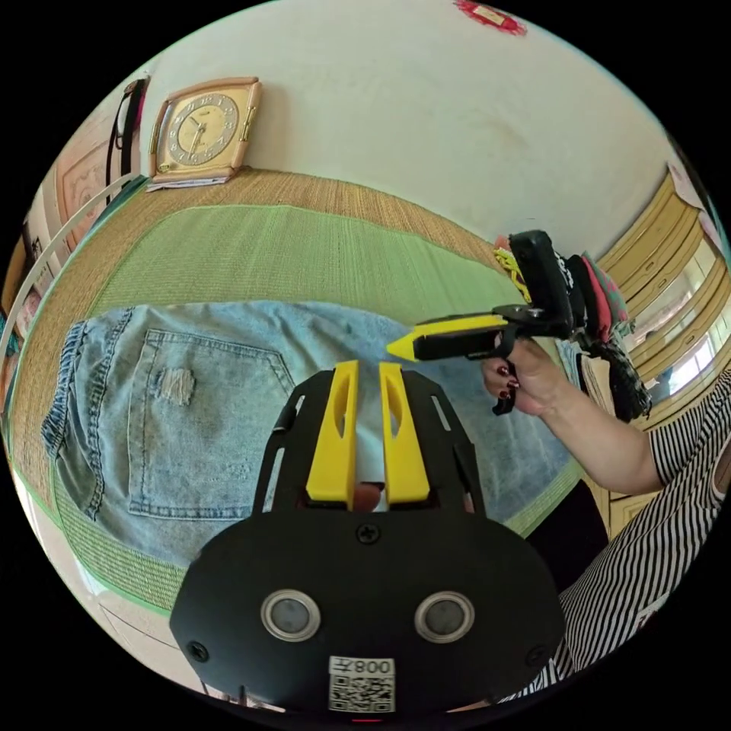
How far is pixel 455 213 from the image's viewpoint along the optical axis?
0.738 m

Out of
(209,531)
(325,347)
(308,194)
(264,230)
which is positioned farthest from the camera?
(308,194)

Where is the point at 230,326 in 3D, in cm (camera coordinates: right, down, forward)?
(-17.0, -5.7, 22.3)

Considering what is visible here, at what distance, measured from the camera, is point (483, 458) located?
0.922 feet

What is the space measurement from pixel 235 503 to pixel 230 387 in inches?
4.81

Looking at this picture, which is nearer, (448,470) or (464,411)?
(448,470)

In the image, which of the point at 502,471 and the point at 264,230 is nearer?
the point at 502,471

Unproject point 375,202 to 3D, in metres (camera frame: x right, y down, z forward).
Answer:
(0.019, -0.568, 0.582)

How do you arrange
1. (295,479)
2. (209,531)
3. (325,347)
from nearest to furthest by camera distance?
(295,479) → (209,531) → (325,347)

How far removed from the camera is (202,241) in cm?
29.7

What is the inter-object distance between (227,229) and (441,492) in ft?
1.780

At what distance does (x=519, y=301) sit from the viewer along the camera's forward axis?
2.087 feet

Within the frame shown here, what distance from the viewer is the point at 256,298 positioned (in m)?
0.294

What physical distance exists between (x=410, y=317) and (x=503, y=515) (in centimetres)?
37.3

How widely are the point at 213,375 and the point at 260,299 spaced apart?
15.0 centimetres

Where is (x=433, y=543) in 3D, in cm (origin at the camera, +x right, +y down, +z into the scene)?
(1.7, 4.4, 4.4)

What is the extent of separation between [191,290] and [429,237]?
660mm

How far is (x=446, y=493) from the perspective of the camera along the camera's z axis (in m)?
0.060

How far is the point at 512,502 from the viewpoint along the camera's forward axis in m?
0.262

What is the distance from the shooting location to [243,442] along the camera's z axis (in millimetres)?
191

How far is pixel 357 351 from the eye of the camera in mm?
292

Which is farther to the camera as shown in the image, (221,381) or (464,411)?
(464,411)

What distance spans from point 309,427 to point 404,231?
650 mm
